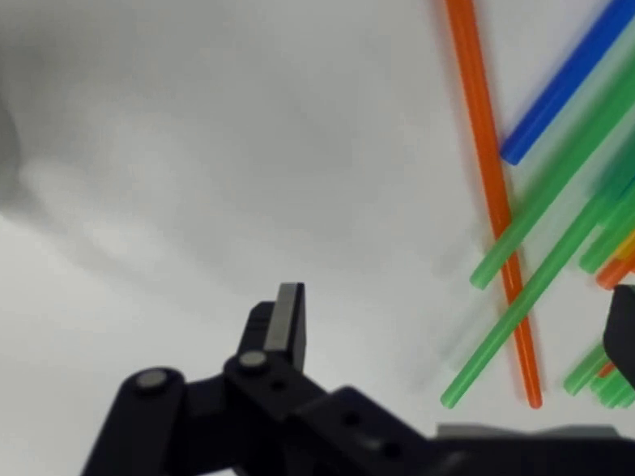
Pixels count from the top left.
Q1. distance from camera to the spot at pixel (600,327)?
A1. 0.263 meters

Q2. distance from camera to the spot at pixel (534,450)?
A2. 0.083 meters

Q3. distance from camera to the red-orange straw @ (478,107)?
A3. 0.188 meters

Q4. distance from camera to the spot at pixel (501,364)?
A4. 0.276 meters

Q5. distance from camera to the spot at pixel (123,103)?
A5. 0.185 meters

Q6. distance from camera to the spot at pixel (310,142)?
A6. 0.196 meters

